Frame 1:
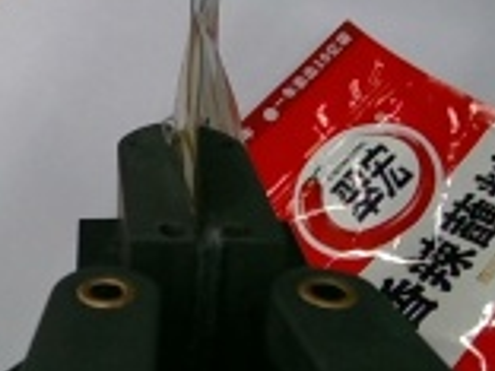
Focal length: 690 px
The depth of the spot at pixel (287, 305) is 7.4 cm.
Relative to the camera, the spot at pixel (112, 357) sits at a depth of 6.3 cm.
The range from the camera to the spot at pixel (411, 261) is 35.9 cm.
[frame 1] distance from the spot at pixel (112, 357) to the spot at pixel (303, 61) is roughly 39.1 cm
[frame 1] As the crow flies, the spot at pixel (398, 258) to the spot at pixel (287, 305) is 29.5 cm.
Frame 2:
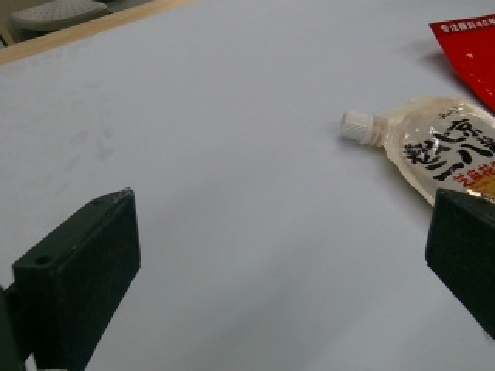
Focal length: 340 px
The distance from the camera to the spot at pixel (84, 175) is 22.1 cm.
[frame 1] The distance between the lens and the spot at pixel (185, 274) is 8.3 cm.
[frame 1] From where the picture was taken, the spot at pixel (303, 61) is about 44.0 cm away.
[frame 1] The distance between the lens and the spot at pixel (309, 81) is 41.0 cm.
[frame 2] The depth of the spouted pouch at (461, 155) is 19.6 cm.
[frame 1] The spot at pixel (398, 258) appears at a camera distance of 36.0 cm.
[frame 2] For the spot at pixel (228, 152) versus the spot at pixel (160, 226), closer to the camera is the spot at pixel (160, 226).
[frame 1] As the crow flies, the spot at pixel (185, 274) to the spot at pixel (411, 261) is 29.0 cm.
